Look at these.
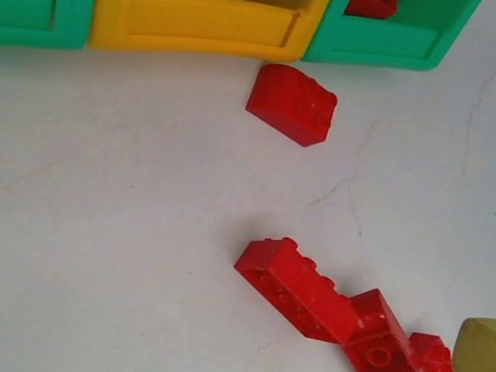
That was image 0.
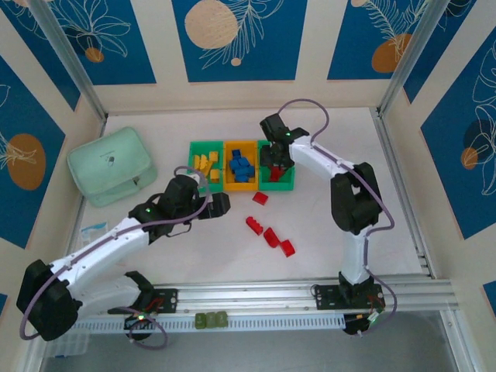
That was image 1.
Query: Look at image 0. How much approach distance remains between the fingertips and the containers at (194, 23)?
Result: 16.1 cm
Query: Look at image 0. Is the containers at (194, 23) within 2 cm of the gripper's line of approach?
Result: no
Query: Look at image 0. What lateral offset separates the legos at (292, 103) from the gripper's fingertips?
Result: right 4.5 cm
